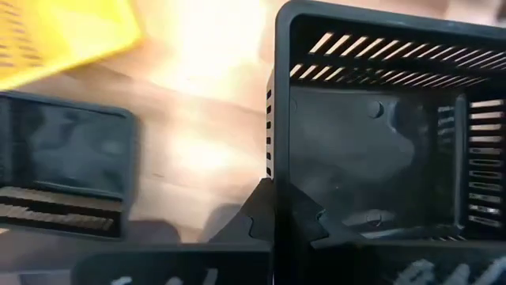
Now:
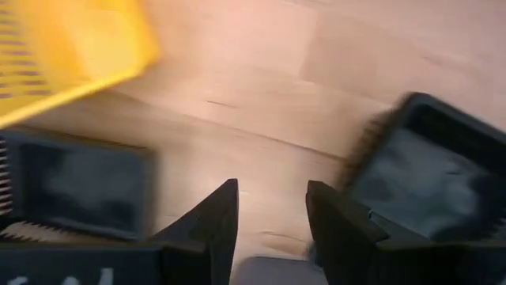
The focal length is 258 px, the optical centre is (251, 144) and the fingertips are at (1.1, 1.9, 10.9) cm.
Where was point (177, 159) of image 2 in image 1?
[156, 125]
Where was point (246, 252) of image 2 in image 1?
[215, 204]
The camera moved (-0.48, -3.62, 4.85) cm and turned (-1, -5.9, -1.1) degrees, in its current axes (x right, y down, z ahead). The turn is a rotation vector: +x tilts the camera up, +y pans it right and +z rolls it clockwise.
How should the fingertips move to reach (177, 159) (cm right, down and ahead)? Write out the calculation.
Match in image 1: (156, 125)
Lens distortion: small
Without the rotation = (156, 125) rotated by (1, 5.9, 1.1) degrees = (185, 120)
Shift in y = 120 - 159 = -39 px
Pixels from centre = 120 - 144 = -24 px
Depth = (focal length · move down - pixels from centre · move ahead) / shift = (258 · (-3.62) - (-24) · 4.85) / (-39) = (-933.96 - (-116.4)) / (-39) = -817.56 / (-39) = 21.0 cm
Right of the camera = (x - centre x) · depth / focal length = (177 - 251) · 21.0 / 258 = -6.0 cm
Down from the camera = (y - centre y) · depth / focal length = (159 - 144) · 21.0 / 258 = 1.2 cm
From the fingertips = (right, down, depth) - fingertips = (-6.0, 1.2, 21.0) - (1.1, 1.9, 10.9) = (-7.1, -0.7, 10.1) cm
Between the fingers? no
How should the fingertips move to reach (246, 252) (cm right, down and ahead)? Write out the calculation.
Match in image 1: (215, 204)
Lens distortion: small
Without the rotation = (215, 204) rotated by (1, 5.9, 1.1) degrees = (241, 198)
Shift in y = 198 - 252 = -54 px
Pixels from centre = 198 - 144 = 54 px
Depth = (focal length · move down - pixels from centre · move ahead) / shift = (258 · (-3.62) - 54 · 4.85) / (-54) = (-933.96 - 261.9) / (-54) = -1195.86 / (-54) = 22.1 cm
Right of the camera = (x - centre x) · depth / focal length = (246 - 251) · 22.1 / 258 = -0.4 cm
Down from the camera = (y - centre y) · depth / focal length = (252 - 144) · 22.1 / 258 = 9.3 cm
From the fingertips = (right, down, depth) - fingertips = (-0.4, 9.3, 22.1) - (1.1, 1.9, 10.9) = (-1.5, 7.4, 11.2) cm
Between the fingers? no
